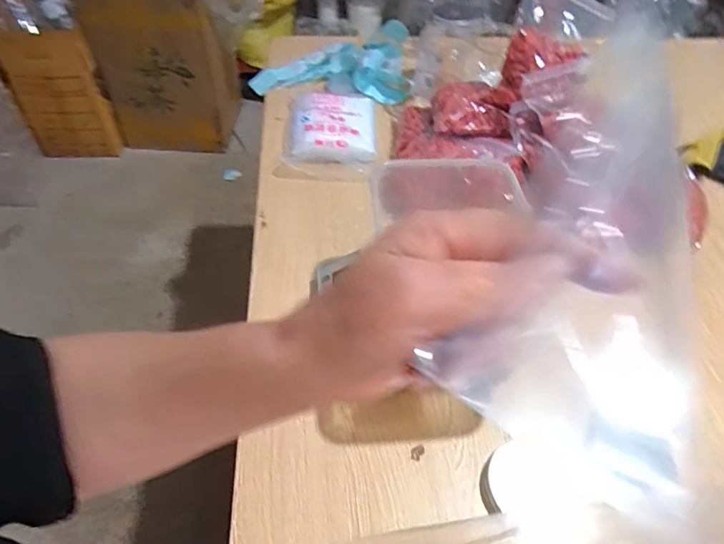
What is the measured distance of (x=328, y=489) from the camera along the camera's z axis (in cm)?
56.7

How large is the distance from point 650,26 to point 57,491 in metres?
2.358

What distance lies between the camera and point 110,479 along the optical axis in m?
0.288

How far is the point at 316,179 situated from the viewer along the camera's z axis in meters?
0.914

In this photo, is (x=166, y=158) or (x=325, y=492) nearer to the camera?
(x=325, y=492)

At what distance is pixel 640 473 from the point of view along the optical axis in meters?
0.558

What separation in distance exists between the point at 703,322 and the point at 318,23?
1798mm

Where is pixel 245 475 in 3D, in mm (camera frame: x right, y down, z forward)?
(-128, 223, 556)

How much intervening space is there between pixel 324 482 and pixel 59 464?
1.080 ft

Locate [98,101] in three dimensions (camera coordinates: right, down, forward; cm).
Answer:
(-109.5, -70.9, 210.5)

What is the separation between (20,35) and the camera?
1.897 metres

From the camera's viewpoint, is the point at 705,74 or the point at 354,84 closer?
the point at 354,84

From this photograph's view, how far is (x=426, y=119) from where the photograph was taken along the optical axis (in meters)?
0.879

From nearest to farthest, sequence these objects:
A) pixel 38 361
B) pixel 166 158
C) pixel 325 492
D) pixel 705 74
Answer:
pixel 38 361, pixel 325 492, pixel 705 74, pixel 166 158

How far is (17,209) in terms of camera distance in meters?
1.953

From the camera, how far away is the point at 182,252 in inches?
74.58

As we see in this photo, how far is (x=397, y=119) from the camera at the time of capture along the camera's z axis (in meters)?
0.956

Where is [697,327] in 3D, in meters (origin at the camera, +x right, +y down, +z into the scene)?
(0.461, 0.076, 0.696)

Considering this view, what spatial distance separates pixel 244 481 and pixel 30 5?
2367 millimetres

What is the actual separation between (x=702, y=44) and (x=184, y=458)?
1353mm

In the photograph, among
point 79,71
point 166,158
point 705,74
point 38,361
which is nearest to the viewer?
point 38,361

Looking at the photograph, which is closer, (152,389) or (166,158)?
(152,389)

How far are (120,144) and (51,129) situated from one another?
0.888 feet
